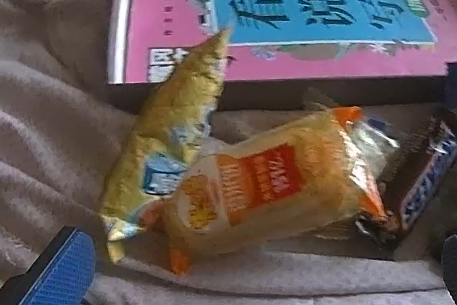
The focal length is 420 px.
Prompt: Would it be wrong to deny that the gold pack at (172, 123) is to the right of the orange bread pack at (273, 183), from the camera's perspective?
[A] no
[B] yes
Response: A

Prompt: If the box drawn around the gold pack at (172, 123) is expanded until it covers the orange bread pack at (273, 183) too, which vertical edge of the box stays where it was, the left or right one?
[A] right
[B] left
Response: B

